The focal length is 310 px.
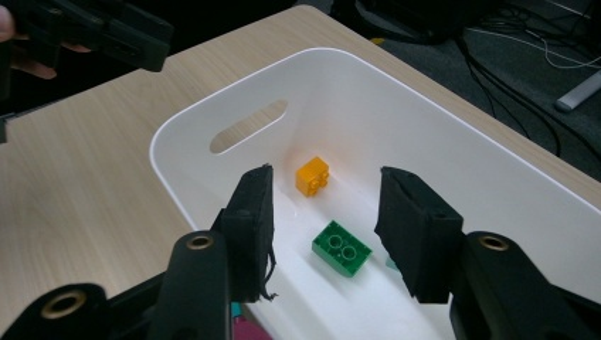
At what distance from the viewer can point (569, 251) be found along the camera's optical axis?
0.194m

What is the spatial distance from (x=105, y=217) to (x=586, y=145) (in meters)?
1.683

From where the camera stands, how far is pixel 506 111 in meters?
1.372

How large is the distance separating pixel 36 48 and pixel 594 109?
1.923 m

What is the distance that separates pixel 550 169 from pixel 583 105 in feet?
4.727

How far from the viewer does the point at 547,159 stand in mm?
393

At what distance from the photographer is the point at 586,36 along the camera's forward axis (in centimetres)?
171.4

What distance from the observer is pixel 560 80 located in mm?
1506

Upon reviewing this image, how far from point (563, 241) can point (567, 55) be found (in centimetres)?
201.6

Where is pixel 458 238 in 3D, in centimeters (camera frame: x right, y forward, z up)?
(3.6, 7.0, -1.6)

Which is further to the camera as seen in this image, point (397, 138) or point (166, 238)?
point (166, 238)

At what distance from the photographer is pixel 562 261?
19.8cm

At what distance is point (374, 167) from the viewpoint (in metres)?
0.312

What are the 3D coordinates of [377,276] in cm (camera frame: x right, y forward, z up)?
(7.5, 29.4, -10.3)

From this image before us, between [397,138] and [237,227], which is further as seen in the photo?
[397,138]

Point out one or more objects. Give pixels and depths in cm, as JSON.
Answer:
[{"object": "green brick", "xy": [342, 248], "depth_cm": 28.6}, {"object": "orange brick", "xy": [313, 174], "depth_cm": 32.0}]

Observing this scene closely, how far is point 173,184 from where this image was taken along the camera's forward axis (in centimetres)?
21.5

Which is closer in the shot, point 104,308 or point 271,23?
point 104,308
